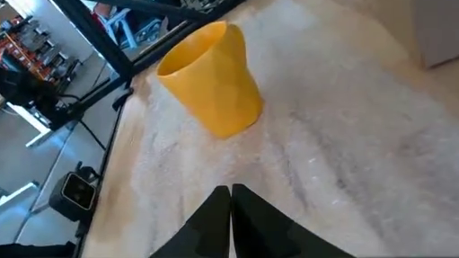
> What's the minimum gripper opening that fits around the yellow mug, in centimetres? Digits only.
8.0
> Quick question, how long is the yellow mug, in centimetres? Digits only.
12.5
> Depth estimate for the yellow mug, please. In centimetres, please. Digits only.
27.7
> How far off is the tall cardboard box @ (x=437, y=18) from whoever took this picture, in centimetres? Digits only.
21.1
